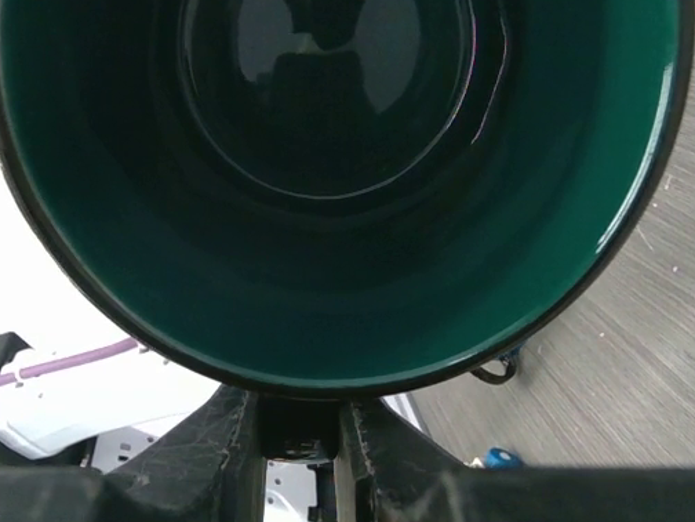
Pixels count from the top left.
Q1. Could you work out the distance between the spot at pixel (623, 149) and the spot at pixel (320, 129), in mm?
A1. 68

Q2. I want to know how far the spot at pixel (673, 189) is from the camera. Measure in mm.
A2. 433

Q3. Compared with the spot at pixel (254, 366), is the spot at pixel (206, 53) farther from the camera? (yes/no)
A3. yes

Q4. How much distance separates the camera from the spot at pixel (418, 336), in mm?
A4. 111

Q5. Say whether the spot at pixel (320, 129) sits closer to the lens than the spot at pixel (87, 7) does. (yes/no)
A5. no

